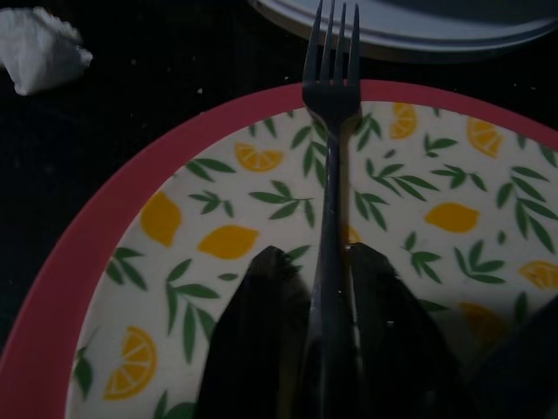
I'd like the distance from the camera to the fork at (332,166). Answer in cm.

13 cm

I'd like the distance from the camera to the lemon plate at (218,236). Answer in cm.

11 cm

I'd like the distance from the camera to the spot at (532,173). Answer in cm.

13 cm

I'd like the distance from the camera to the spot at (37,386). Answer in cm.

9 cm

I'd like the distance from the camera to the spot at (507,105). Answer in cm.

17 cm

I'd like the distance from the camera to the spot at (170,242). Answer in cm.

11 cm

